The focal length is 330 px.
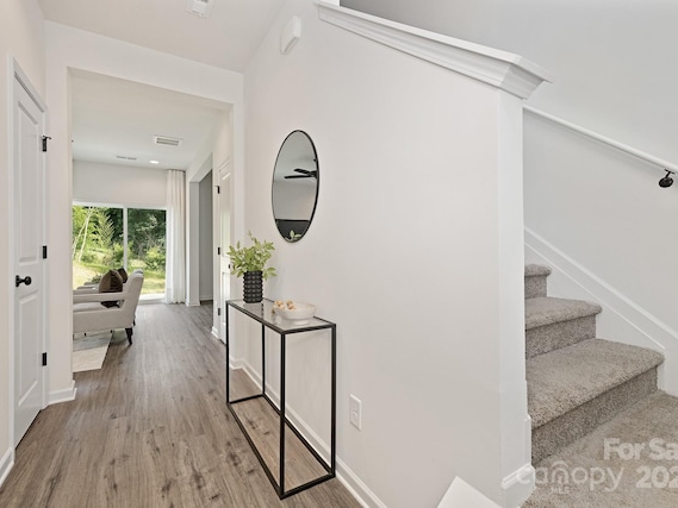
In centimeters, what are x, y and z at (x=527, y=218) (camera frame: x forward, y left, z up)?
(216, -125, 24)

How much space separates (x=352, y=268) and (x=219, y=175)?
335 centimetres

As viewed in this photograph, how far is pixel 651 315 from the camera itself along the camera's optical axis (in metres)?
1.58

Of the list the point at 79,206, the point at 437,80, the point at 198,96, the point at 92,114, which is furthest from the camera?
the point at 79,206

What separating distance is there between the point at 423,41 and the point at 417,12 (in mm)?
2062

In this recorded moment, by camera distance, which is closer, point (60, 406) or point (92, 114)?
point (60, 406)

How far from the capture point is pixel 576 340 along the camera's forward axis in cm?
169

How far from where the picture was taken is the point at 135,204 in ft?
22.9

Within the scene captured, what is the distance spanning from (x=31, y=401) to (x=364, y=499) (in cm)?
230

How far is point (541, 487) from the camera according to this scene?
1.00m

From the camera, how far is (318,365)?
1.89 metres

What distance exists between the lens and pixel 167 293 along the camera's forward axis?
24.0 feet

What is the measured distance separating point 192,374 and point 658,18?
3989mm

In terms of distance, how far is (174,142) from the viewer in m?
5.35

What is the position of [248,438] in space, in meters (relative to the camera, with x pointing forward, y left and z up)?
(2.01, 0.55, -1.12)

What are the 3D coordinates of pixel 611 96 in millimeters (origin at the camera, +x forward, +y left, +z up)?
(1718, -1448, 834)

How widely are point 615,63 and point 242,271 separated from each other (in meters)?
2.50

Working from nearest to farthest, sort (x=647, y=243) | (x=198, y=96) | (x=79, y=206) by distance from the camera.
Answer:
(x=647, y=243) < (x=198, y=96) < (x=79, y=206)

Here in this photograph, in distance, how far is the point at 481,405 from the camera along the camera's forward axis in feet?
3.26

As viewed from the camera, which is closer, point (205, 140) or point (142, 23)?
point (142, 23)

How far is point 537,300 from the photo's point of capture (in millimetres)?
1858

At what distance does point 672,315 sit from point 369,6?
315 cm

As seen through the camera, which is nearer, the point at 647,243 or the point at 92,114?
the point at 647,243
